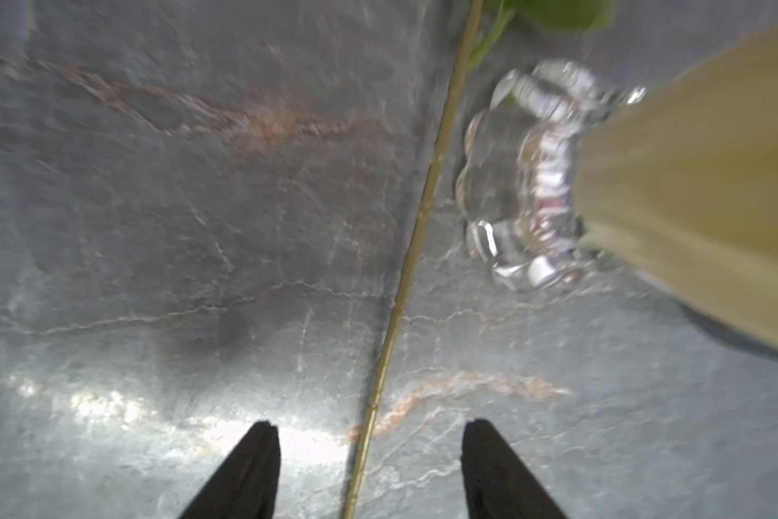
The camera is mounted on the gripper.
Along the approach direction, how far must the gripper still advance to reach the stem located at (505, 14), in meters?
0.080 m
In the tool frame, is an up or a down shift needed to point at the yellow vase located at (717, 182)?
up
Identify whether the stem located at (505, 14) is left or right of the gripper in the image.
right
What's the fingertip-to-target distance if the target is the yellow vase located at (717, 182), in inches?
3.9 in
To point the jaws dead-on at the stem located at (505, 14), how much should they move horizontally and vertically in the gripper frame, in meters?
0.049 m to the right, then 0.098 m up
